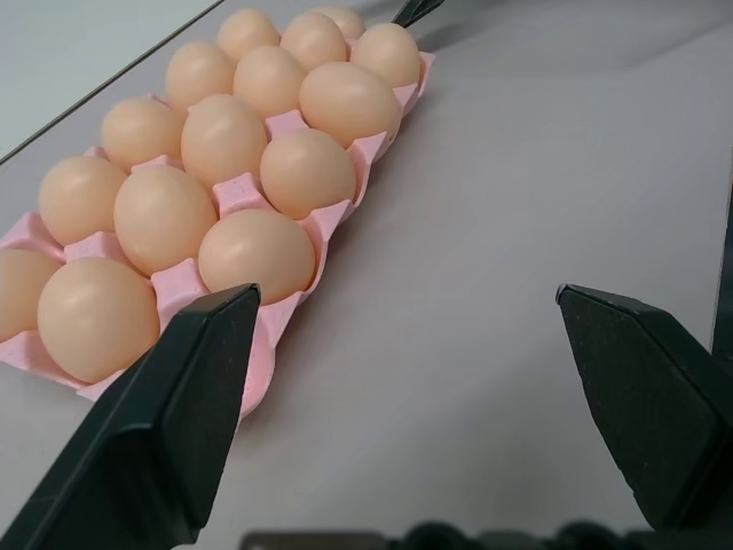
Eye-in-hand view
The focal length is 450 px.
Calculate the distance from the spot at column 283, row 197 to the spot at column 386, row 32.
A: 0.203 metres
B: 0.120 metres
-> B
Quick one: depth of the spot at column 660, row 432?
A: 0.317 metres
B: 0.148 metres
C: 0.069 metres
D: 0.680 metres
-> C
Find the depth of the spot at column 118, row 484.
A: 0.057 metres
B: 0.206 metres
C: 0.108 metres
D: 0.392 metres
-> A
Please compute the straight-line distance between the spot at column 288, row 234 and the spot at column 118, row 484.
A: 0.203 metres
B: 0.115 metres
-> B
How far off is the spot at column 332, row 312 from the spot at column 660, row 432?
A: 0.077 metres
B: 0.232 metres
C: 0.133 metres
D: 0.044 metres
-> C
